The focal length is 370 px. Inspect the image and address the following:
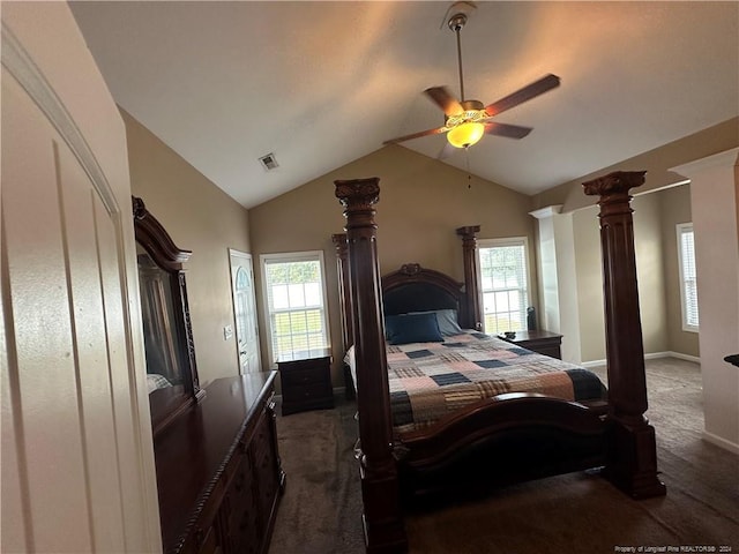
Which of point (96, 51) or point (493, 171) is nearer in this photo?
point (96, 51)

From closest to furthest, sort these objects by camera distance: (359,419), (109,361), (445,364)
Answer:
1. (109,361)
2. (359,419)
3. (445,364)

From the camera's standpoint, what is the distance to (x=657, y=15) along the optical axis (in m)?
2.18

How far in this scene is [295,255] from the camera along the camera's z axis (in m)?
4.80

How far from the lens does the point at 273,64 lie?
213 cm

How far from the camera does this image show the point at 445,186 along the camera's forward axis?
5105 mm

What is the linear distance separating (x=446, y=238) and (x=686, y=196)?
10.9ft

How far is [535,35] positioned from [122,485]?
3130 mm

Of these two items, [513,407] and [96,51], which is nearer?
[96,51]

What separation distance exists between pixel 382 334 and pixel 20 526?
6.11 ft

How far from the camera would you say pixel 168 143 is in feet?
7.92

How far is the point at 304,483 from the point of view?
282cm

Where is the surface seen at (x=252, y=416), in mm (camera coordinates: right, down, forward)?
(-616, 731, 1958)

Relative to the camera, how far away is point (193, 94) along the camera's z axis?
2.07 m

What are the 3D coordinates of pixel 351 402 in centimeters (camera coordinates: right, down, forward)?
(-22, 151, 449)

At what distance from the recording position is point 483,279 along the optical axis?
5254 mm

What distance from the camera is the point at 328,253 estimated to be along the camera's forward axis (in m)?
4.87

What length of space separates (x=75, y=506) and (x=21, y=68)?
1.66 feet

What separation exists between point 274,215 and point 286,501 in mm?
3256

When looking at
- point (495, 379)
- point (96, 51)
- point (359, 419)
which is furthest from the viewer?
point (495, 379)

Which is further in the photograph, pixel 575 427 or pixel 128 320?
pixel 575 427

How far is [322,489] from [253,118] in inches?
106

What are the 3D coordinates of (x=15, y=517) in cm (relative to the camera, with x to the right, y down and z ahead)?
(-33, 22, 35)
